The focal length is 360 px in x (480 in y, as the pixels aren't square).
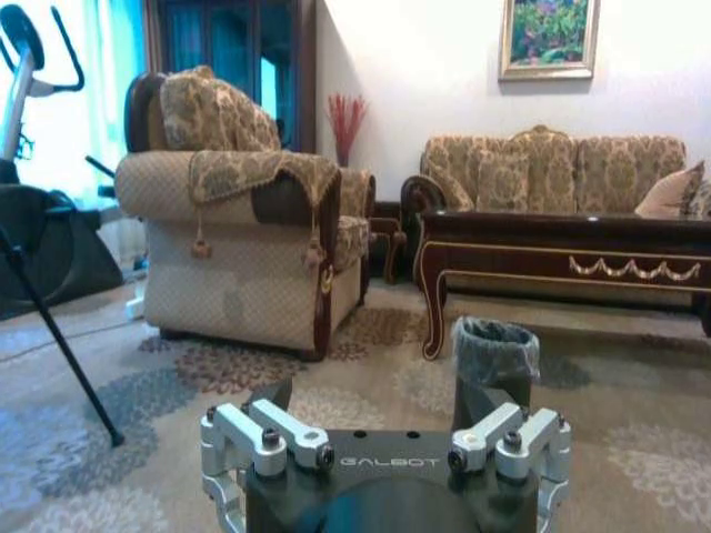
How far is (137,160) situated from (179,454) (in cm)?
103.7

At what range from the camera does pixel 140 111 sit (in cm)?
160.9

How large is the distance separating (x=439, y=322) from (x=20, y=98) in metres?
2.43

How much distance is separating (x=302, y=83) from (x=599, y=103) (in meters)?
2.65

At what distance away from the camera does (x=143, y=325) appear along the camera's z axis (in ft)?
6.14

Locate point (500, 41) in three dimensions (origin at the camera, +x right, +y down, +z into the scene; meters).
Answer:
(1.259, -1.535, 3.246)

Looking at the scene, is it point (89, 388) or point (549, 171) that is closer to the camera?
point (89, 388)

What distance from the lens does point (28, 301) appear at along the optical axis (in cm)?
197.9

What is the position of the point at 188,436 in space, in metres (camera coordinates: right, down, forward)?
(-0.522, 0.383, 1.081)

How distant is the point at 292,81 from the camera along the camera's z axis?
3.35 metres

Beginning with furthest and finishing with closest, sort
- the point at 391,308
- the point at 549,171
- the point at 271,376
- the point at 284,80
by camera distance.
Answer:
the point at 284,80 > the point at 549,171 > the point at 391,308 > the point at 271,376

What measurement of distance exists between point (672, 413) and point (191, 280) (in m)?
1.94

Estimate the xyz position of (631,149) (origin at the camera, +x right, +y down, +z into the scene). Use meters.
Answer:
(2.149, -0.706, 2.848)

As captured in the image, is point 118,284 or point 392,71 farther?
point 392,71

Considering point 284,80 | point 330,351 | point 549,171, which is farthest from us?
point 284,80

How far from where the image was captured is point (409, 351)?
67.21 inches

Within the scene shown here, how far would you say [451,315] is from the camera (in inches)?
86.84

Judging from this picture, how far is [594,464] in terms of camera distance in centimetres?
101.1

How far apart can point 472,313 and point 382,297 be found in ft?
2.05

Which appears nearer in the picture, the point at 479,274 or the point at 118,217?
the point at 479,274

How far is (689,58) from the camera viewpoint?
294.5cm

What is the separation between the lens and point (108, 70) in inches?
131.27

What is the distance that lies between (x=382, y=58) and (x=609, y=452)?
316.4 cm
